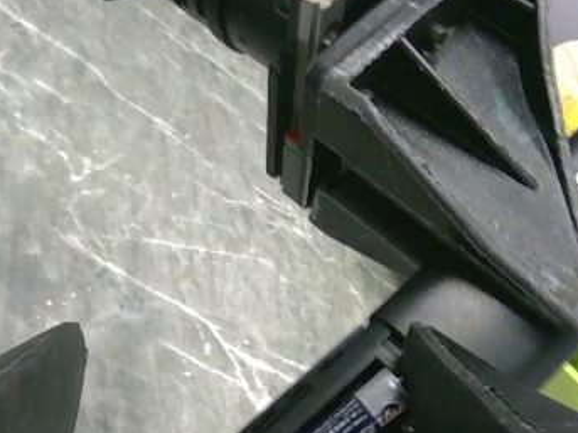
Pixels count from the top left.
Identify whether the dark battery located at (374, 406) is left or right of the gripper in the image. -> right
